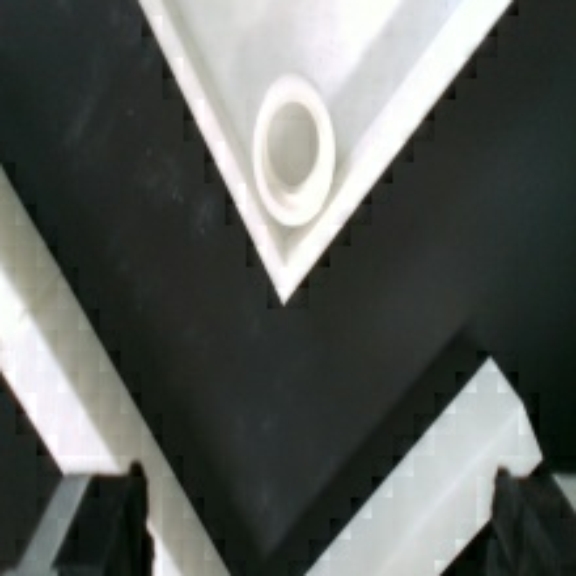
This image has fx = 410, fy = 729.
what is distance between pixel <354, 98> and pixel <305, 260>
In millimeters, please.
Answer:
It comes to 51 mm.
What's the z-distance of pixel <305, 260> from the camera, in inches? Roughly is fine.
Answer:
Estimated at 7 in.
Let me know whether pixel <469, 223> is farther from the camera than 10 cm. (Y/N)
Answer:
Y
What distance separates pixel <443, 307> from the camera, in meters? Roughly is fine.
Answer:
I'd estimate 0.20 m.
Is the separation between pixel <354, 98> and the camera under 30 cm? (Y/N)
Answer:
Y
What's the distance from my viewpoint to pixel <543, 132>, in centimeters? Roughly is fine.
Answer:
Looks like 19 cm.
